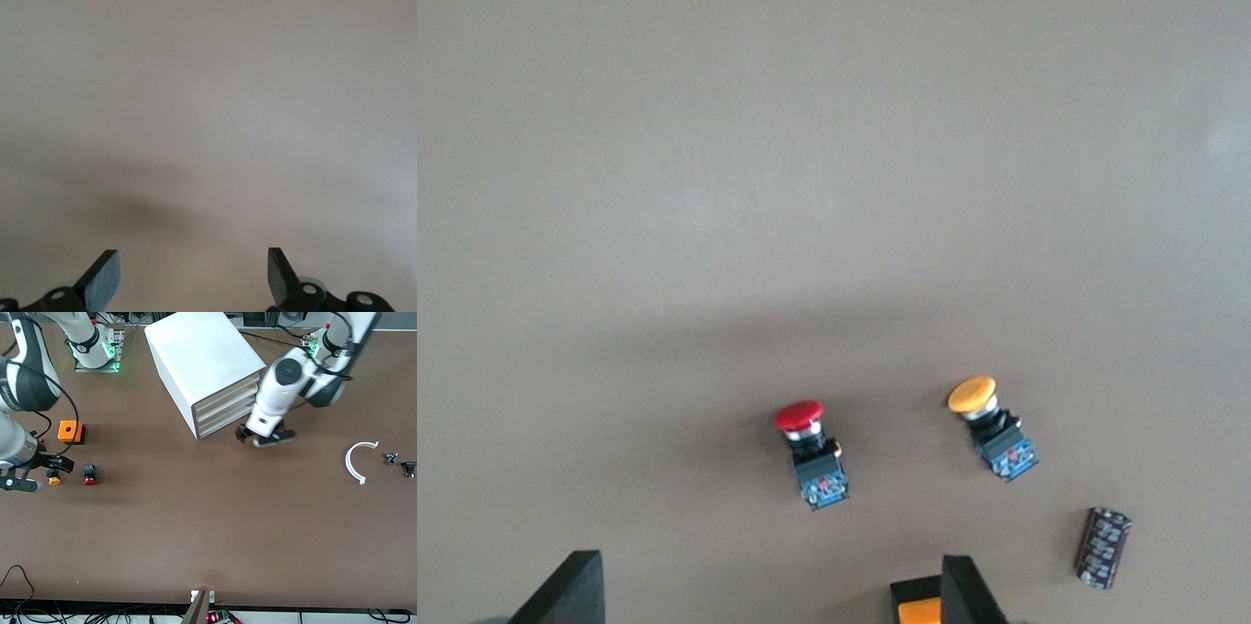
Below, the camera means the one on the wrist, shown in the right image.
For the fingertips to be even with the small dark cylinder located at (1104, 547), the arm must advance 0.30m.
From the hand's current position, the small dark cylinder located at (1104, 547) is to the right.
